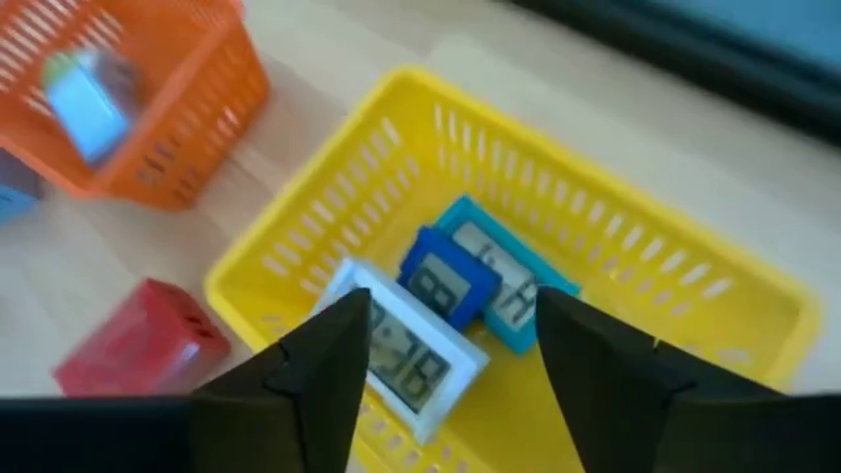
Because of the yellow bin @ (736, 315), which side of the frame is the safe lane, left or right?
left
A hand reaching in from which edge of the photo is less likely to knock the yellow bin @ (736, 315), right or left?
left
